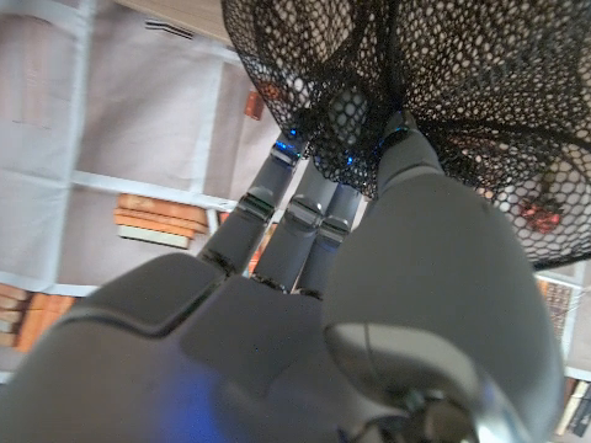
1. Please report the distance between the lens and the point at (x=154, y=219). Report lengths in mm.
441
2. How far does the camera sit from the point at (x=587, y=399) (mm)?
461
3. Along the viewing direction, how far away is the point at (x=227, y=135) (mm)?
432
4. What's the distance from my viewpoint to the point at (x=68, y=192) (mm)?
438
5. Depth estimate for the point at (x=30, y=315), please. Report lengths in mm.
451
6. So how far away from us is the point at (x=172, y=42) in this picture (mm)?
421
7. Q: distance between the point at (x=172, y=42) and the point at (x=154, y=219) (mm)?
239
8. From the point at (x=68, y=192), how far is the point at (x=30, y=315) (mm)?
183
